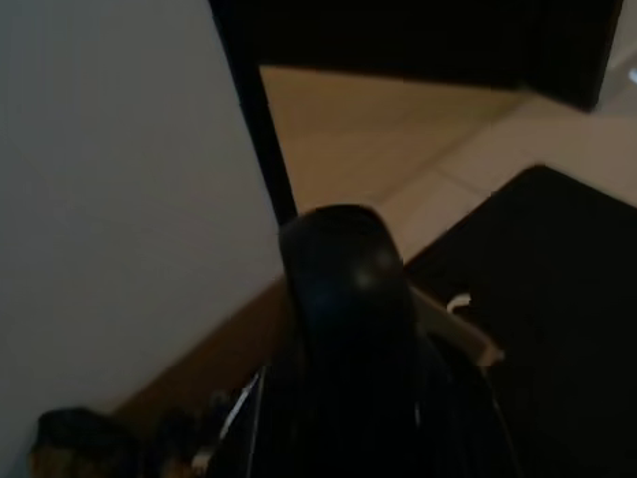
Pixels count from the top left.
| measured depth of the spot at pixel column 140, row 201 | 0.549 m |
| range to the spot at pixel column 388, row 292 | 0.077 m |
| the spot at pixel column 166, row 307–the spot at pixel column 283, row 176 distance | 0.208 m |
